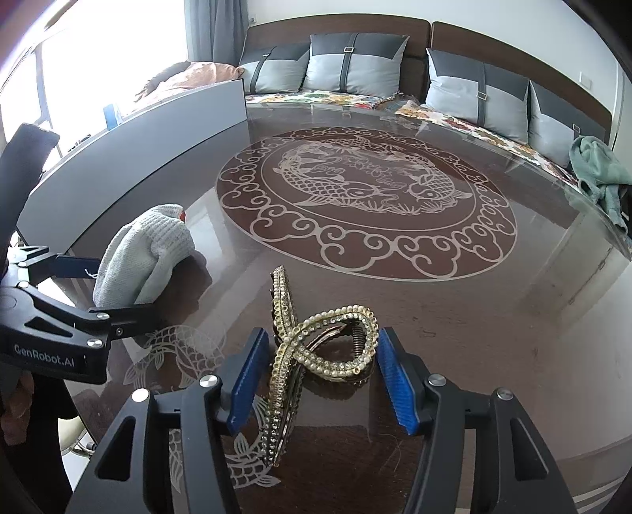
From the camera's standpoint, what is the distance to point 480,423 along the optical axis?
0.058 meters

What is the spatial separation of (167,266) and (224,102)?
411 mm

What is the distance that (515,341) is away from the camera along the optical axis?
12.0 cm

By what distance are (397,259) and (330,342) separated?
7.9 centimetres

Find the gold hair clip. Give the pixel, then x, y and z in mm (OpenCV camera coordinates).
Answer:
(316, 340), at (-2, 31, 107)

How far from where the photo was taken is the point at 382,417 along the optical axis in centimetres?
10.1

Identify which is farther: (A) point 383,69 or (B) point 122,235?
(A) point 383,69

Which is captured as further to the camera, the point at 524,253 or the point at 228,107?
the point at 228,107

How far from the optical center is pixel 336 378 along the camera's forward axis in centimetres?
10.1

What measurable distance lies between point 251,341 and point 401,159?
0.954ft

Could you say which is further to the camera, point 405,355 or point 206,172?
point 206,172

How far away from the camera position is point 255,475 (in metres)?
0.081

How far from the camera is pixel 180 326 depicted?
0.133 meters

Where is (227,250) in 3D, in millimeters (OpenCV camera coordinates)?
(-71, -16, 176)

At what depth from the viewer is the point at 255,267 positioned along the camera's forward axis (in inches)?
6.46

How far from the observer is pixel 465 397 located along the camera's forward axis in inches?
2.63

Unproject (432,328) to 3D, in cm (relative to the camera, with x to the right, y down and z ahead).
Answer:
(6.7, 3.4, 13.2)

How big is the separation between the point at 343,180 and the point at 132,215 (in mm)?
252
